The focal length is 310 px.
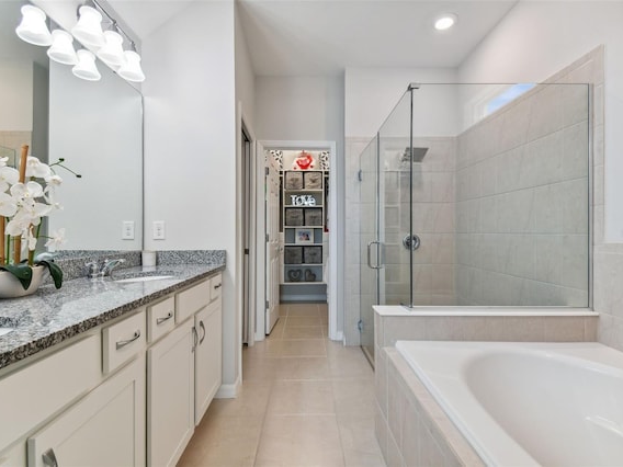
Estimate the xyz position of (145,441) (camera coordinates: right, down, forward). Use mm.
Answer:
(-594, 742, 1107)

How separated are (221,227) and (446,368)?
155 centimetres

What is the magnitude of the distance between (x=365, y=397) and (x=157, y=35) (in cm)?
282

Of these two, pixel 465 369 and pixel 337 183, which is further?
pixel 337 183

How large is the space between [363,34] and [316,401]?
280cm

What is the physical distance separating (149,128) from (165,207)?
21.5 inches

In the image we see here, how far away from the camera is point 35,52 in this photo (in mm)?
1357

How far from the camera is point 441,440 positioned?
859 millimetres

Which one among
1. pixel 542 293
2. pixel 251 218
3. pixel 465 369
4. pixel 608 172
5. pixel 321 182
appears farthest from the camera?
pixel 321 182

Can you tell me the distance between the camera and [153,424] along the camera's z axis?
44.7 inches

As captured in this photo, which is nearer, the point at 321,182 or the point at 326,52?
the point at 326,52

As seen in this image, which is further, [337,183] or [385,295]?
[337,183]

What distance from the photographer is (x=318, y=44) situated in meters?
2.68

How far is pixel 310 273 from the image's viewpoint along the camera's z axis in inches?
192

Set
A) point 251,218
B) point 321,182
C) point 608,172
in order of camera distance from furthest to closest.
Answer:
point 321,182 → point 251,218 → point 608,172

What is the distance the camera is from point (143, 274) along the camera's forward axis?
173cm

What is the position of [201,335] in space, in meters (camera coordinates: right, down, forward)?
(-0.59, 0.55, 1.65)

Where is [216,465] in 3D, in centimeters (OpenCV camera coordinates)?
(-45, 110, 147)

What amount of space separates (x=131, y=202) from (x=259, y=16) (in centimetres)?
167

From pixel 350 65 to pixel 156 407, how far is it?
10.1 ft

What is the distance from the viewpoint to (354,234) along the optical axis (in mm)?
3050

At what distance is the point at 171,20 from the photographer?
6.89ft

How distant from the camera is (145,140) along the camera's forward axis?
2.11 metres
